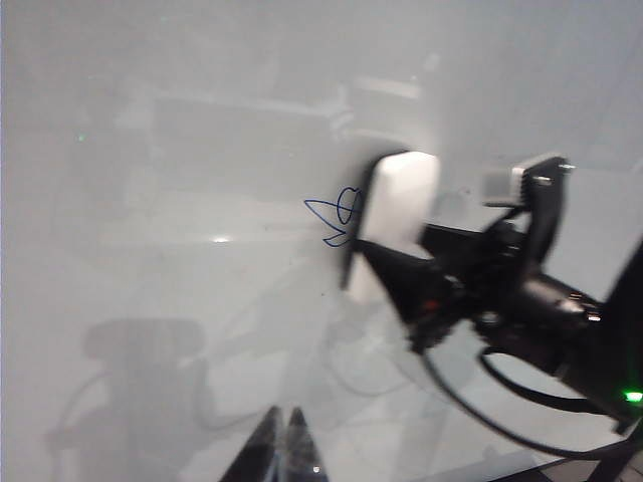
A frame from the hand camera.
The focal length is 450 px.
i need the depth for the surface at (622, 303)
about 254 millimeters
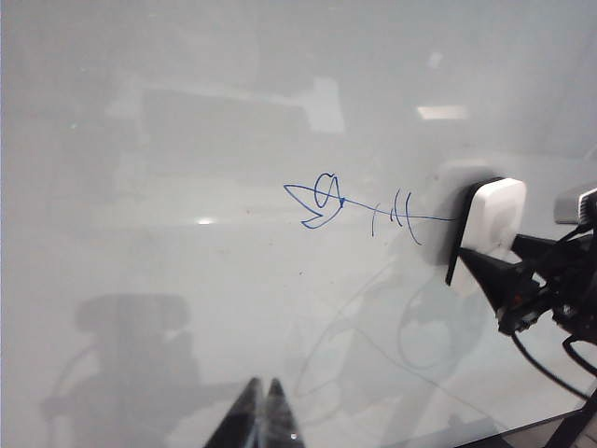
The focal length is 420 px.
i need the depth for the surface at (62, 273)
about 318 millimeters
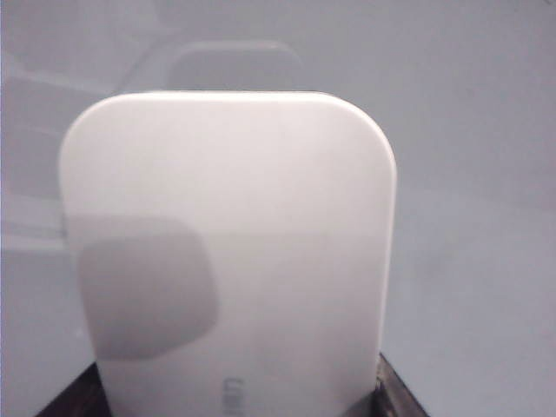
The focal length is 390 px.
i need the depth for the surface at (284, 189)
about 74 millimeters
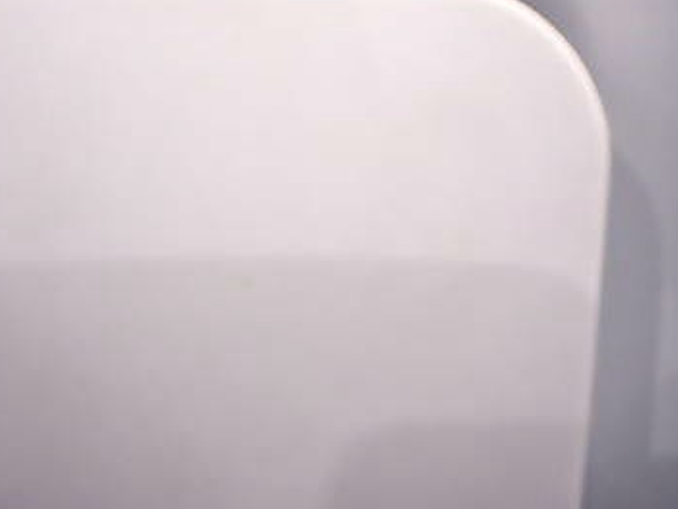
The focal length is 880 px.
i need the depth for the surface at (195, 358)
about 78 millimeters
